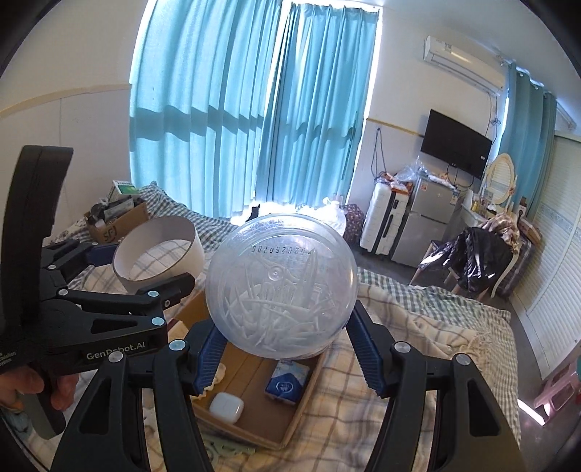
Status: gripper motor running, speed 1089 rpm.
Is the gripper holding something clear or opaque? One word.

Clear

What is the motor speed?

The motor speed is 1089 rpm.

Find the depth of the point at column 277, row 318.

8.0 cm.

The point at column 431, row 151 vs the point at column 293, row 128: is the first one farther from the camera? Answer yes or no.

No.

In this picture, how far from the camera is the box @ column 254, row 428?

24.8 cm.

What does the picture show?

A black gripper holds a round, clear ribbed object above an open brown box on a bed in a room with blue curtains.

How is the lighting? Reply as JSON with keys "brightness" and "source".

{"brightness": "bright", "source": "daylight through curtained windows"}

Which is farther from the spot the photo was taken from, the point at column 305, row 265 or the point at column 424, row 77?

The point at column 424, row 77.

